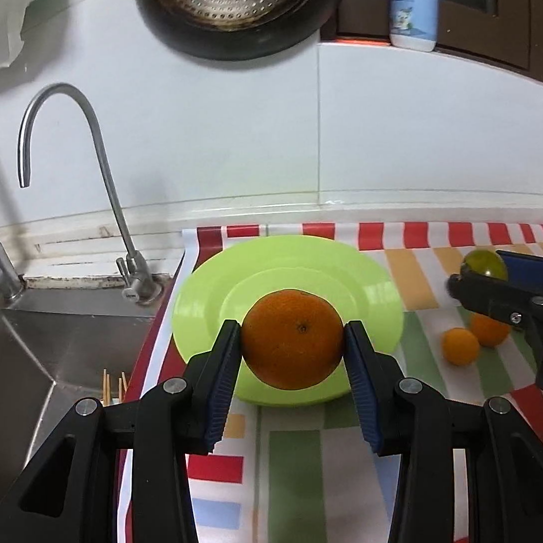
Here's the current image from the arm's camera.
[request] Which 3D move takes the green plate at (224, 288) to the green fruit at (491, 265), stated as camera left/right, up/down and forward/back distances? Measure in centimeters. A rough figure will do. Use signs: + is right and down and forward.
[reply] (+17, -3, -19)
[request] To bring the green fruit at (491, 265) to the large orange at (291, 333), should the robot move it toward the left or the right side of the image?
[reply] left
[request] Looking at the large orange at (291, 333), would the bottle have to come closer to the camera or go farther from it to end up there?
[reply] closer
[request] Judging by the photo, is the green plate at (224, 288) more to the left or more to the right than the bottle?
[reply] left
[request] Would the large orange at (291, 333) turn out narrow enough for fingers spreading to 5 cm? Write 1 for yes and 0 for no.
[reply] 1
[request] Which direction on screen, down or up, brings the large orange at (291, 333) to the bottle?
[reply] up
